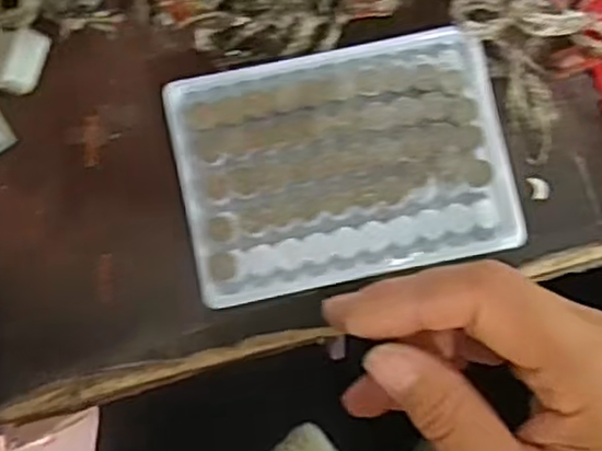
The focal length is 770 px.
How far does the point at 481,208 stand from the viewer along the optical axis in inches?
12.29

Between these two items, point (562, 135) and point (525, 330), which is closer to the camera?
point (525, 330)

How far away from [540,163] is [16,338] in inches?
9.15

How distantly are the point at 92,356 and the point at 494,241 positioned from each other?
17.2 centimetres

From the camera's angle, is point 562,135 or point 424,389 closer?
point 424,389

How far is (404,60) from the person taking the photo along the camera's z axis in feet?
1.043

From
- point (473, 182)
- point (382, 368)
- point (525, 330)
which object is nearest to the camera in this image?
point (525, 330)

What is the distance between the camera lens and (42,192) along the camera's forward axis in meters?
0.328

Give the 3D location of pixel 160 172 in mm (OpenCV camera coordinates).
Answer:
(-60, -23, 330)

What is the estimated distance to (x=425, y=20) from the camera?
0.343 m

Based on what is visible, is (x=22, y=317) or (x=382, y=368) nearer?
(x=382, y=368)

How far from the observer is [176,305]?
317 millimetres

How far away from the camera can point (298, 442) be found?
420mm

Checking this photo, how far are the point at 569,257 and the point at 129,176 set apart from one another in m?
0.190

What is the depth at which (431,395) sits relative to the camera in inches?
8.84

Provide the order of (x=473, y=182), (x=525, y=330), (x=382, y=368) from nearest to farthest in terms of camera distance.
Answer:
(x=525, y=330), (x=382, y=368), (x=473, y=182)

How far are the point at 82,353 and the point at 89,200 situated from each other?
2.53 inches

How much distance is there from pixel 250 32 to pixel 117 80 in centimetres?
6.1

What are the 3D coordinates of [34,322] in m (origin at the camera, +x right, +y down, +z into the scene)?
(-0.112, 0.041, 0.322)

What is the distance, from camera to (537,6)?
312 mm

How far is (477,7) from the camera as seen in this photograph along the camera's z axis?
0.317 metres

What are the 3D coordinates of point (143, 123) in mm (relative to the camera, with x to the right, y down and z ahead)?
(-68, -44, 333)

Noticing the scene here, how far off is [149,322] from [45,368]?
0.047 meters
